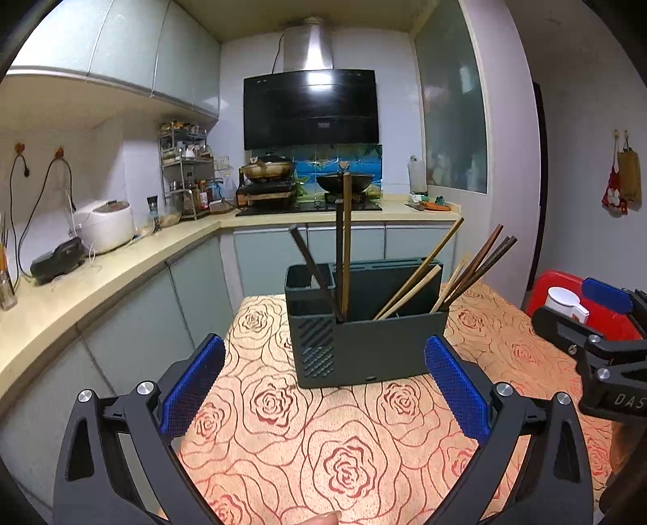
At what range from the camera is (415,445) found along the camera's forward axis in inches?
8.75

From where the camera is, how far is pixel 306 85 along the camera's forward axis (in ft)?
4.055

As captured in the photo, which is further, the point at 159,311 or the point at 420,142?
the point at 420,142

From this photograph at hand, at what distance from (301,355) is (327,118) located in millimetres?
1448

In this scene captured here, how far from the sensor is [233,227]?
1.144 meters

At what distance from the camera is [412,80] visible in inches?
50.79

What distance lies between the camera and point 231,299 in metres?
1.289

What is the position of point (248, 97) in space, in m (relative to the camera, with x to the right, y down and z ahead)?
(-0.476, -1.082, 1.262)

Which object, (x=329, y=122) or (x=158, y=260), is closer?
(x=158, y=260)

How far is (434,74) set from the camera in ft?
3.427

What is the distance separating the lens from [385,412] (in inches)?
10.94

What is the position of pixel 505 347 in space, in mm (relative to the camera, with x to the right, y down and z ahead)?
(336, 146, 352)

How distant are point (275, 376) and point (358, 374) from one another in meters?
0.128

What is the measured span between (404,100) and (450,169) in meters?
0.658

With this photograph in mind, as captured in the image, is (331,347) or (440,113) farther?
(440,113)

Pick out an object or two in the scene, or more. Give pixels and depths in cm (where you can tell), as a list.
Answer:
- rice cooker [107, 224]
- dark grey utensil holder [364, 343]: 30.0 cm
- stove [314, 206]
- counter [101, 275]

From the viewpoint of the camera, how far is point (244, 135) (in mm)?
1359

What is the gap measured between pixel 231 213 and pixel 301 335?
1229mm
